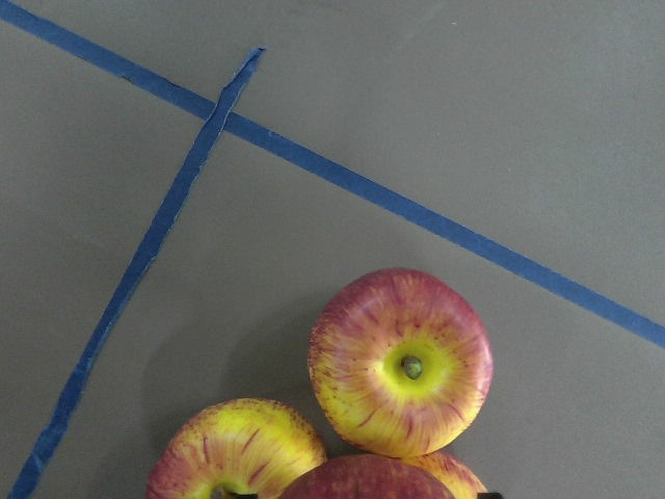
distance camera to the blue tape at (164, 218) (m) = 0.23
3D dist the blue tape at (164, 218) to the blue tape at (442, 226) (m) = 0.13
